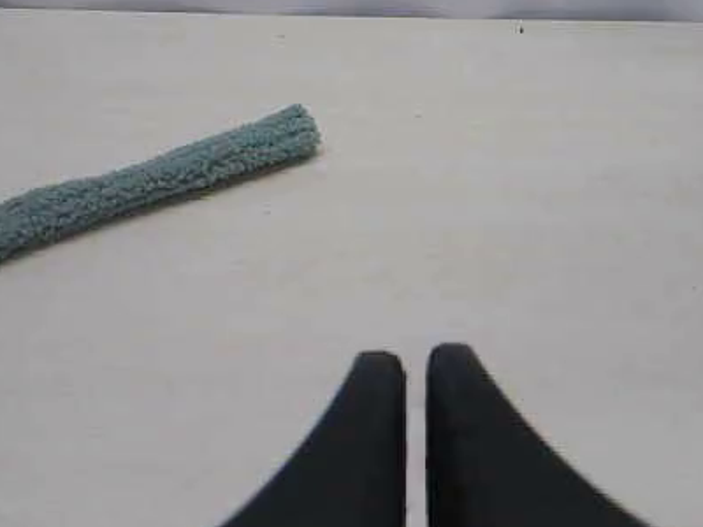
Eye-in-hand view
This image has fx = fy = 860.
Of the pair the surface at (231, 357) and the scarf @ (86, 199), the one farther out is the scarf @ (86, 199).
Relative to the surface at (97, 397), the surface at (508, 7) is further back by 33.1 centimetres.
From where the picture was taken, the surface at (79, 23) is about 65.8 centimetres away.
